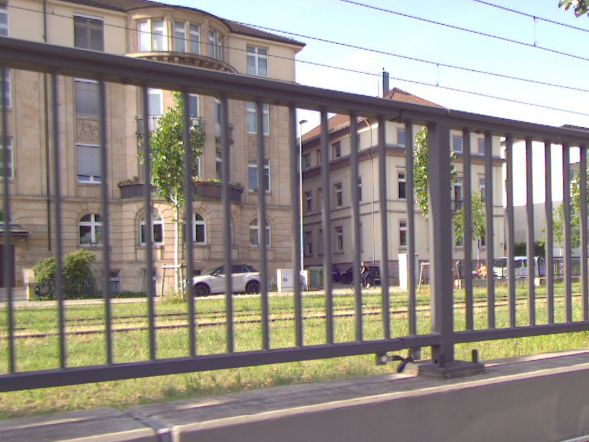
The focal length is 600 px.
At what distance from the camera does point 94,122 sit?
5.87 feet

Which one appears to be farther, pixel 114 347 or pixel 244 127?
pixel 114 347

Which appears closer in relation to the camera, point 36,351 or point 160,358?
point 160,358

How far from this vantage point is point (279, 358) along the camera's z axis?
4696 mm

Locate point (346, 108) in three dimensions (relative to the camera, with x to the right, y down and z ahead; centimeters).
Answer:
(19, -38, 215)

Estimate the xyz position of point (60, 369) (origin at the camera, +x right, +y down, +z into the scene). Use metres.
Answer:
(-1.71, 1.05, 4.34)

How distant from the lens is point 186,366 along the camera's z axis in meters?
4.34

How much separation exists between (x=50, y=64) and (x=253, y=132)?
0.64 m

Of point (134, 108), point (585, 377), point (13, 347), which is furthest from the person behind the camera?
point (13, 347)

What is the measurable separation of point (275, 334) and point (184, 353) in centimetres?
212

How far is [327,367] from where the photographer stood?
4.06 m

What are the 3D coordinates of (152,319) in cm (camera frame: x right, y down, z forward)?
(-233, 157, 976)

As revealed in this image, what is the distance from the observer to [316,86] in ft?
6.76

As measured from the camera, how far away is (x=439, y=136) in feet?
7.85

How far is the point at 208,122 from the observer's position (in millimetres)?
1909

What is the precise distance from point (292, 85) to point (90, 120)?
2.15 ft

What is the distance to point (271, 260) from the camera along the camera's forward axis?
4048 centimetres

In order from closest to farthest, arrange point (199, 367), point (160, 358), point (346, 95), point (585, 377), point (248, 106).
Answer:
point (248, 106) → point (346, 95) → point (585, 377) → point (199, 367) → point (160, 358)

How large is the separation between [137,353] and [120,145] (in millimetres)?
32763

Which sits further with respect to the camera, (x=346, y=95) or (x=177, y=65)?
(x=346, y=95)

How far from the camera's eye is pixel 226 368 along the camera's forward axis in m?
4.12

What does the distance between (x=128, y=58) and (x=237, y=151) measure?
3862cm

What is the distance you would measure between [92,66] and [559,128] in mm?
1973
